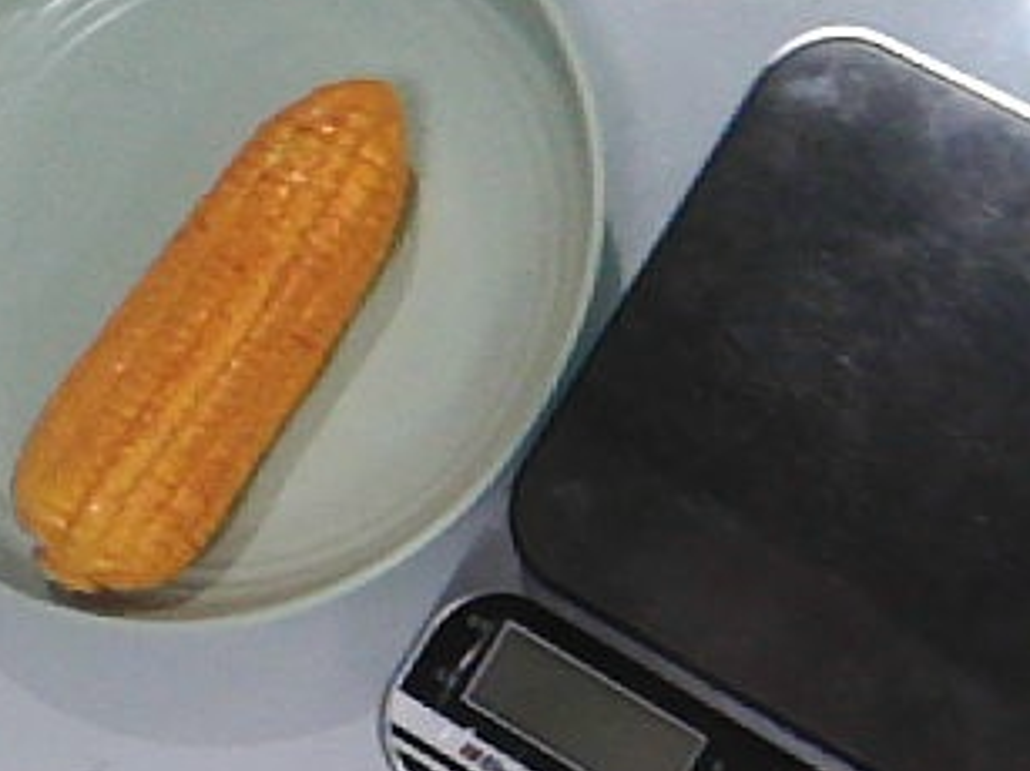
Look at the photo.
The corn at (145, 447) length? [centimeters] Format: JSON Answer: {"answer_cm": 14.0}
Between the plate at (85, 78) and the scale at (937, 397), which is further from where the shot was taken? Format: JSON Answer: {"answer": "plate"}
